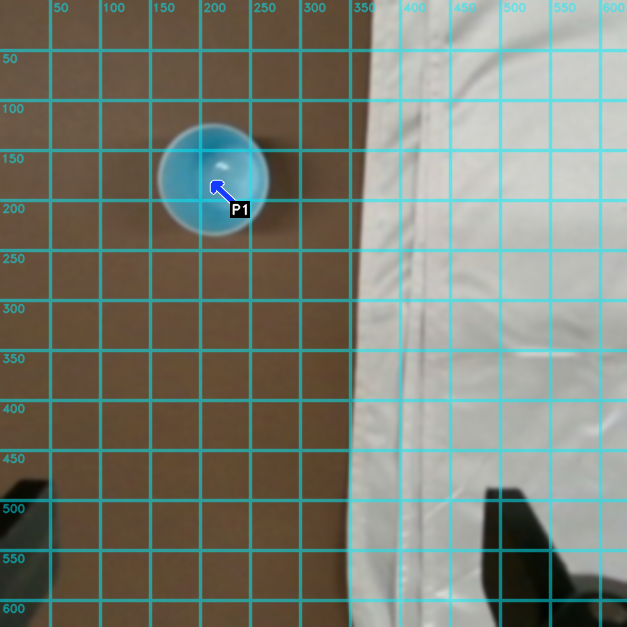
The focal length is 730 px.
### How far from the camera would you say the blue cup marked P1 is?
It's about 57.9 cm away.

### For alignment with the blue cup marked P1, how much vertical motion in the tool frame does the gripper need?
7.6 cm up relative to the gripper axis.

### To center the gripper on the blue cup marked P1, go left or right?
That's left.

